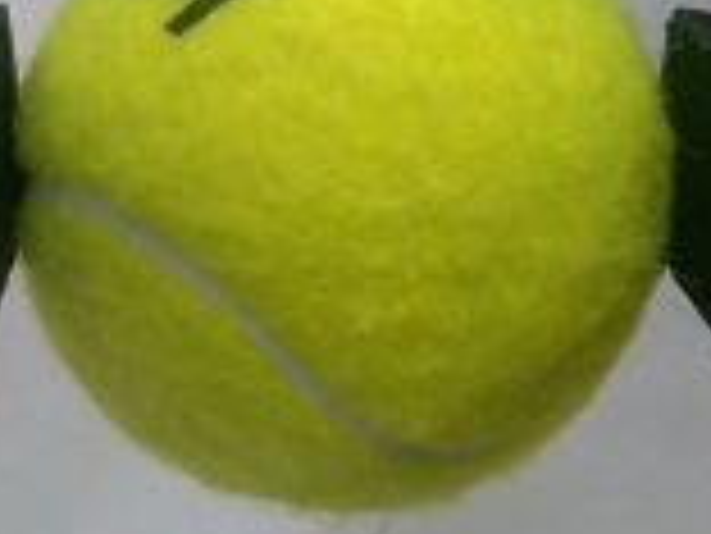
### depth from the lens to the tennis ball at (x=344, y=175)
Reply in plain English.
The tennis ball at (x=344, y=175) sits about 66mm away.

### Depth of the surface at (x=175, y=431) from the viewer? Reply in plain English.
About 81mm from the camera.

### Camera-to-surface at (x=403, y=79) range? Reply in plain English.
Maybe 67mm.

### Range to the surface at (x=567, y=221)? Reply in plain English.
Somewhere near 74mm.

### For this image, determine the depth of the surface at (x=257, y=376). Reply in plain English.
It's about 73mm away.

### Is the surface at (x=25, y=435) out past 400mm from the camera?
nope

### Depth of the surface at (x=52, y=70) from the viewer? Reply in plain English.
The camera is 77mm from the surface at (x=52, y=70).

